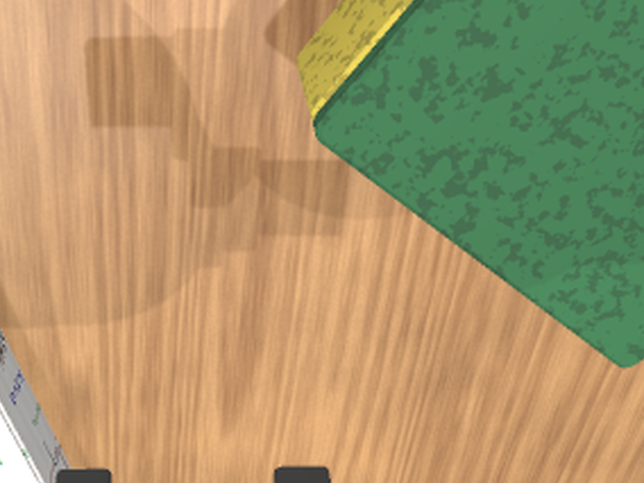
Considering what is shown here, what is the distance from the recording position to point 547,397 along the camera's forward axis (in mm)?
241

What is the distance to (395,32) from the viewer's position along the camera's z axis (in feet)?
0.488

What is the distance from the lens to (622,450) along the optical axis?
254 mm

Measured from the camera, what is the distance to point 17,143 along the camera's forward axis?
0.616 ft

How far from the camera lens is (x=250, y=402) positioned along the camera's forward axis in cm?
23.1

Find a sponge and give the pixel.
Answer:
[577,96]

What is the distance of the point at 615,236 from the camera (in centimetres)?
17.1

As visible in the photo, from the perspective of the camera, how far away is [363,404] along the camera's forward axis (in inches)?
9.27
